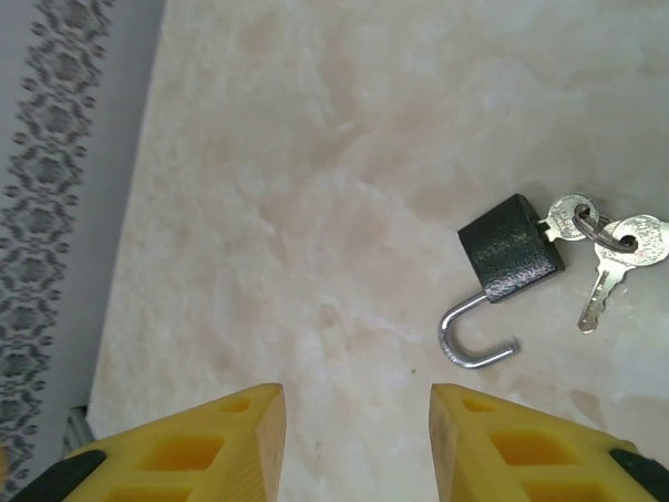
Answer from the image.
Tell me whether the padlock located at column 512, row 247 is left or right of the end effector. Right
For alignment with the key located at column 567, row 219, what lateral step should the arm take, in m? Right by 0.075 m
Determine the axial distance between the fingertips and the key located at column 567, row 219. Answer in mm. 72 mm
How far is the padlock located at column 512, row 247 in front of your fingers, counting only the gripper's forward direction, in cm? 7.1 cm
